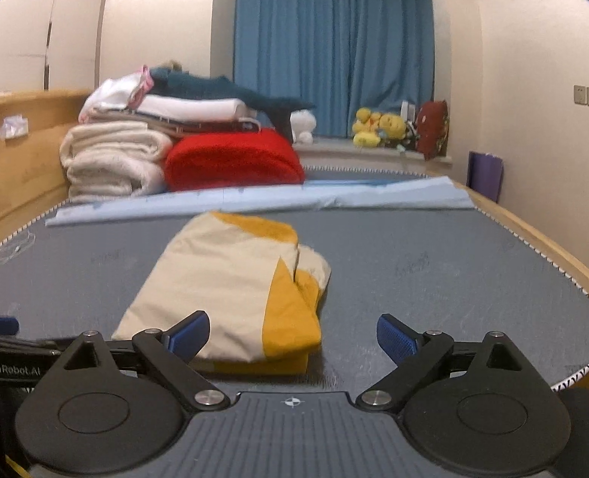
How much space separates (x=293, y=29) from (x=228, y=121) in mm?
1392

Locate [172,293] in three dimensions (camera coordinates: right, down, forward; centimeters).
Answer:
(-18.9, 8.3, 40.4)

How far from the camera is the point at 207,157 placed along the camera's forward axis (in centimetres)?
104.5

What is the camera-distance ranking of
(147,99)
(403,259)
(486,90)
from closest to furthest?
(403,259) < (147,99) < (486,90)

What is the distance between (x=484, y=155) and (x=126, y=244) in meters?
1.663

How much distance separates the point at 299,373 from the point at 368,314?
0.177m

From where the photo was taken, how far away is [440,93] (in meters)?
1.499

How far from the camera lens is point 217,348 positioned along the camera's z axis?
1.092 feet

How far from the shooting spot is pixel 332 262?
642mm

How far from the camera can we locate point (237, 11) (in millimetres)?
1703

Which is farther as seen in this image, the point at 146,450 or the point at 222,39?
the point at 222,39

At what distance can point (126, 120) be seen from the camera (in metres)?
1.036

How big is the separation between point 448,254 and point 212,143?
3.011ft

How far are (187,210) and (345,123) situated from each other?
1626 millimetres

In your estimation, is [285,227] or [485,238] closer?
[285,227]

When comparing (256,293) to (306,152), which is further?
(306,152)

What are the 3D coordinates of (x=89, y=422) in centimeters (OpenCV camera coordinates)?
(-4.3, 3.7, 3.7)

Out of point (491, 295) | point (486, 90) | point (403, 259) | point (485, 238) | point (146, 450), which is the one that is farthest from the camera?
point (486, 90)

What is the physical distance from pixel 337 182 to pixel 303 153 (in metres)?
0.371

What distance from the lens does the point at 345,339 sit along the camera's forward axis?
16.46 inches

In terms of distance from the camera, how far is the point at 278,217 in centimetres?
92.7

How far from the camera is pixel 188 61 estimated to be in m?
1.352

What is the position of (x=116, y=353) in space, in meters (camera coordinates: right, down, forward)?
(-0.059, 0.037, 0.075)
